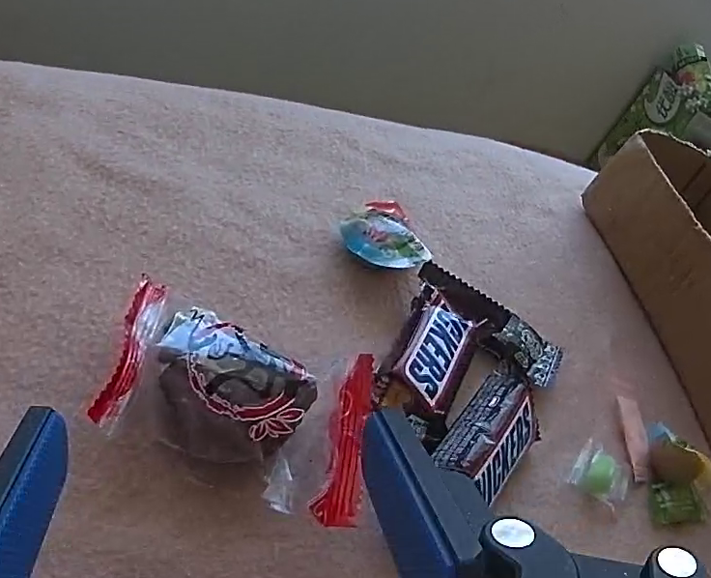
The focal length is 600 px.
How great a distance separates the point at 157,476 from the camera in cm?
15.6

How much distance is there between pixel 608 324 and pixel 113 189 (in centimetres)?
25.3

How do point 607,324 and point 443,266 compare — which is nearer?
point 443,266

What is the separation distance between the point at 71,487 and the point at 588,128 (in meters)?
1.045

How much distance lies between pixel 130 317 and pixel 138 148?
95 millimetres

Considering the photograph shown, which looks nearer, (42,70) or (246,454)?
(246,454)

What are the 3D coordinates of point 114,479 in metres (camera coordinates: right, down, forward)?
(-0.065, 0.054, 0.149)

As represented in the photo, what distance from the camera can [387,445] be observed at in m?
0.106

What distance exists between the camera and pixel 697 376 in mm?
287

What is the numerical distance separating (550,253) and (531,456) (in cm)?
12.8

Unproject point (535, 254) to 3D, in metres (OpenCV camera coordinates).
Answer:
(0.097, -0.017, 0.308)

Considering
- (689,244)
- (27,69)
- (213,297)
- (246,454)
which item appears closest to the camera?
(246,454)

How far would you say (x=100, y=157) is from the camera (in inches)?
8.48

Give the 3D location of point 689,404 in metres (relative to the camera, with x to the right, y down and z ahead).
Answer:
(0.192, 0.064, 0.293)

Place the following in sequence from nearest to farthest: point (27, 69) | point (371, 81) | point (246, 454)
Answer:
point (246, 454) → point (27, 69) → point (371, 81)

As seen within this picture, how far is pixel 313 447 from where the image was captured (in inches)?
7.26

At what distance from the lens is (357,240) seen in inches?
9.24

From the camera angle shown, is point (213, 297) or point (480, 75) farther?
point (480, 75)

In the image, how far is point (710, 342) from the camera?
0.913 ft

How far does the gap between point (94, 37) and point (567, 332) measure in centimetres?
59.0

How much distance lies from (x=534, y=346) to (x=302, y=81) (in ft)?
1.939

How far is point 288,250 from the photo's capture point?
23.1cm

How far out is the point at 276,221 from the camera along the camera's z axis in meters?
0.238
